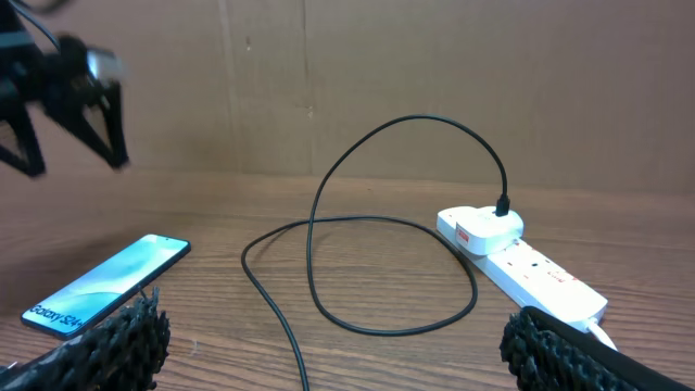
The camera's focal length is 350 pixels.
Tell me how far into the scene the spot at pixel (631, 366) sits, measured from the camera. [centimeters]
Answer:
I'd say 6.2cm.
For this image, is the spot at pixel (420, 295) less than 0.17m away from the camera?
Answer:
No.
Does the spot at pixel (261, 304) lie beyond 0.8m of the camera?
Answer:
No.
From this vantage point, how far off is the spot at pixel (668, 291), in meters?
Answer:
Its depth is about 0.353m.
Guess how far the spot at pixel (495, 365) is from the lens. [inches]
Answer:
11.2in.
